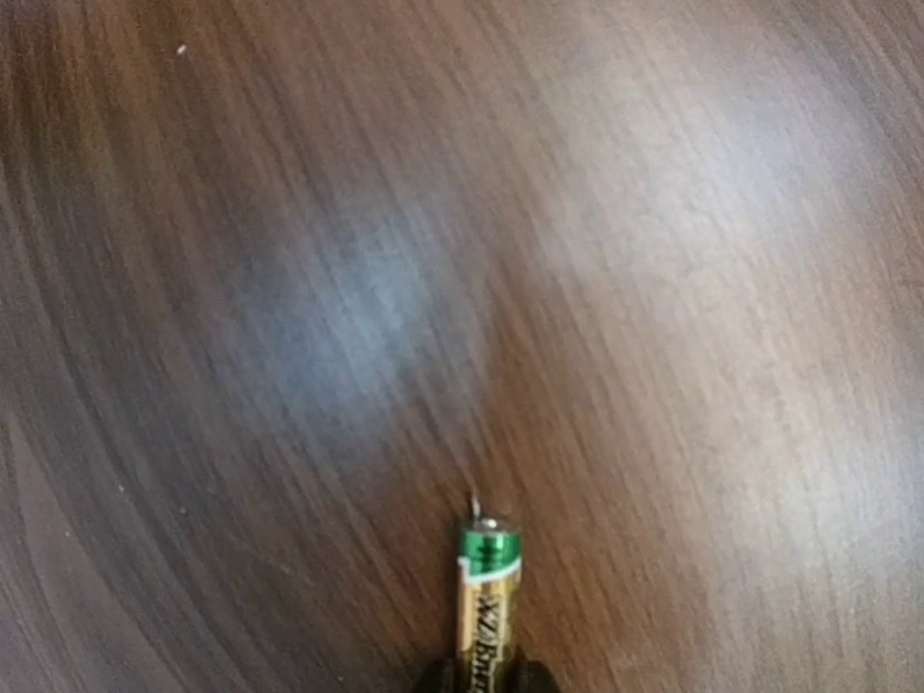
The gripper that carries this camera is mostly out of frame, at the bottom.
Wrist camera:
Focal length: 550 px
How should the TCP move vertically in its camera image, up or down, to point straight at the battery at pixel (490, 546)? -> It has to go up to point at the battery.
Along the line the hand is pointing, how far ahead of the fingertips does the battery lie, in millimeters? -> 7 mm along the approach axis.
